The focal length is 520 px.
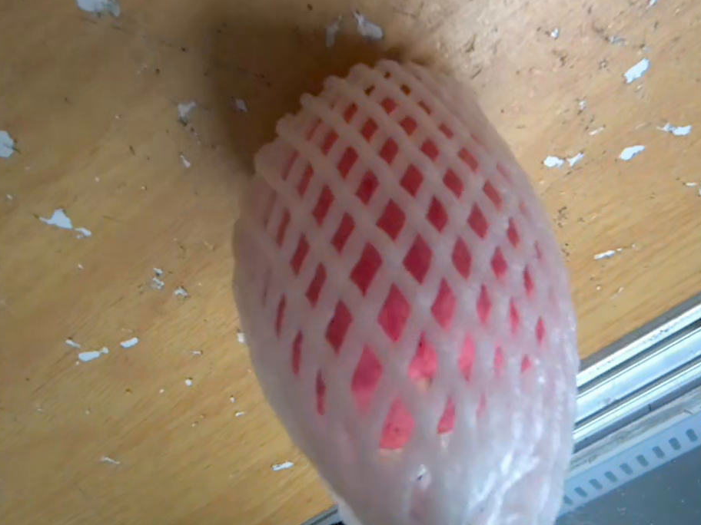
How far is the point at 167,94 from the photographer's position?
5.91 inches

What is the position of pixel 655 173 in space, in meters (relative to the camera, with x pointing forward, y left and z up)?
(0.183, -0.116, 0.032)

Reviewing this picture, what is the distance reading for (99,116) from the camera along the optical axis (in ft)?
0.501

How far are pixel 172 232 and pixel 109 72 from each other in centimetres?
5.2

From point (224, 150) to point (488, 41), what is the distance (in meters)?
0.085

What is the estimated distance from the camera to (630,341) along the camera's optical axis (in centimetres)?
24.5

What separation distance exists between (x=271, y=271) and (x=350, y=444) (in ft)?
0.112

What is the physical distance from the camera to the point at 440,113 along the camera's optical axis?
0.110m

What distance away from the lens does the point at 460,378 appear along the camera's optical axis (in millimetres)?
80

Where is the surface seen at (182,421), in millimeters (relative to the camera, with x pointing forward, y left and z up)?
(247, 73, -67)

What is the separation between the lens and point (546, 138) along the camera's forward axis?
0.553 ft

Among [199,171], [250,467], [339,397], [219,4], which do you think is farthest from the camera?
[250,467]

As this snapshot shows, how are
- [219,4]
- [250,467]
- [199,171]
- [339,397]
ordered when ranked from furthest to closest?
[250,467], [199,171], [219,4], [339,397]

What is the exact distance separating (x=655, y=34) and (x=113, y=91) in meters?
0.160

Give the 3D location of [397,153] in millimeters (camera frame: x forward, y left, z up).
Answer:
(100, -10, 20)

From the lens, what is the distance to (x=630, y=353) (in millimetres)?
249

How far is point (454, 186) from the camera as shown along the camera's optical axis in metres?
0.096

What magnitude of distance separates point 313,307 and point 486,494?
0.128 feet

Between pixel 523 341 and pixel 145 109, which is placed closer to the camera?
pixel 523 341

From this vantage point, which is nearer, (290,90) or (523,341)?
(523,341)

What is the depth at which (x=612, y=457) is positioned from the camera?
12.37 inches

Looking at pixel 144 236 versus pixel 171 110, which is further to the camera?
pixel 144 236

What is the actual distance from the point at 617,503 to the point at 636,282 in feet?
0.706
